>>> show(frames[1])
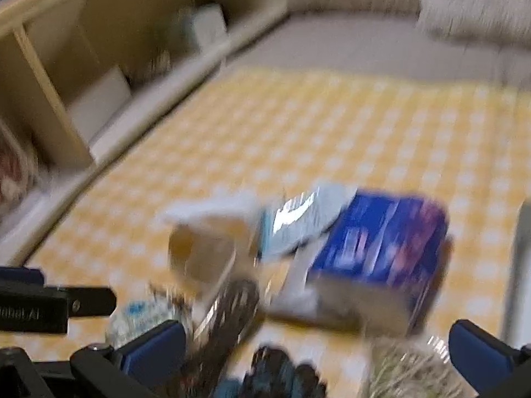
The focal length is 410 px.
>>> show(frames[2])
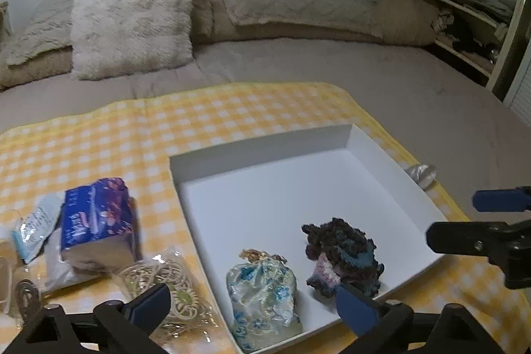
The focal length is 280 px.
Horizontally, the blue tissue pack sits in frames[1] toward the right.
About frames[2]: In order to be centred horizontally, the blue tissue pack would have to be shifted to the right.
